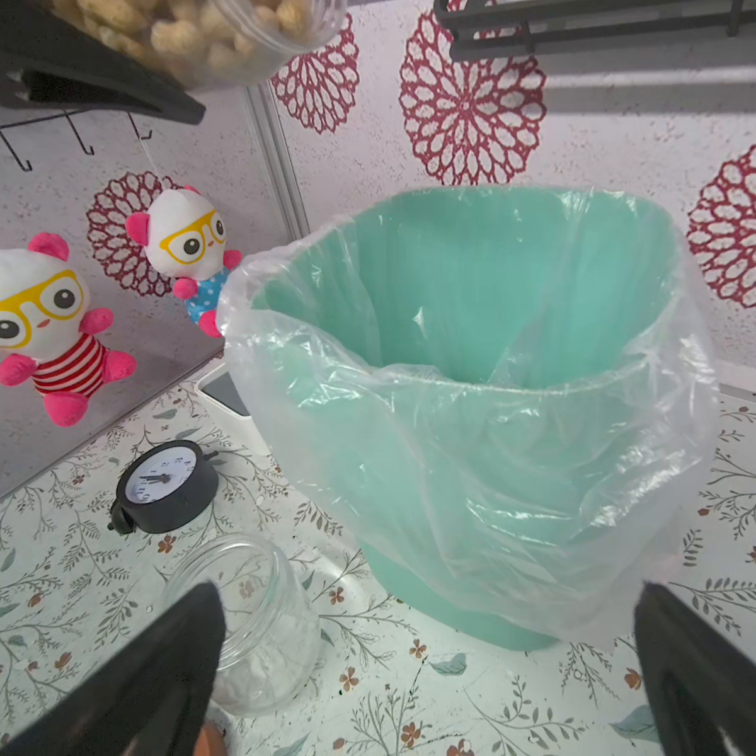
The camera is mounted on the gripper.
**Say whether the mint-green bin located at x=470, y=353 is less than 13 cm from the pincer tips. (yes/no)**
No

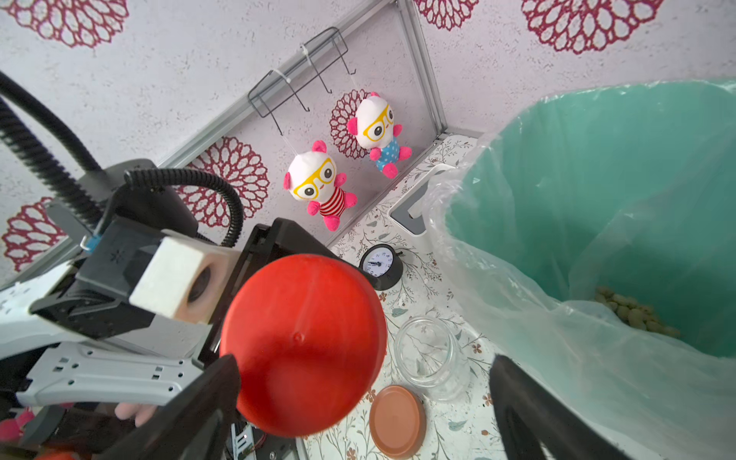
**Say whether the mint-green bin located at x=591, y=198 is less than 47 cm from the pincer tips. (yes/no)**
Yes

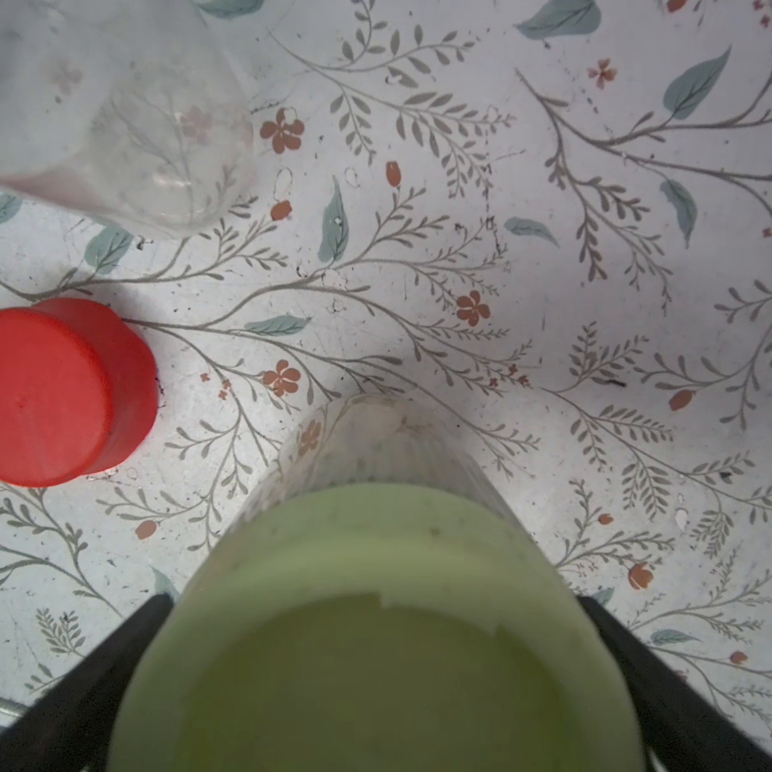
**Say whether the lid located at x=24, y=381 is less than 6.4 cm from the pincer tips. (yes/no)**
No

